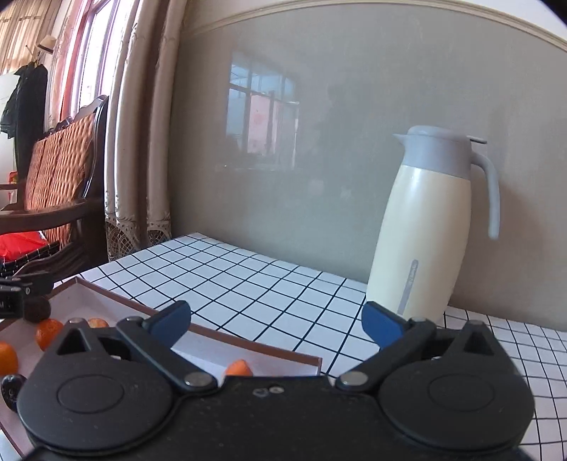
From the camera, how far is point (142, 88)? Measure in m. 0.517m or so.
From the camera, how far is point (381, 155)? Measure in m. 0.418m or so.
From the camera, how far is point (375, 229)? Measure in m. 0.454m or so.
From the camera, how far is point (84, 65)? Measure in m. 1.204m or so.
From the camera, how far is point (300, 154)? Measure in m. 0.492m or so.
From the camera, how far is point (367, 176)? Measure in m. 0.441m or so.
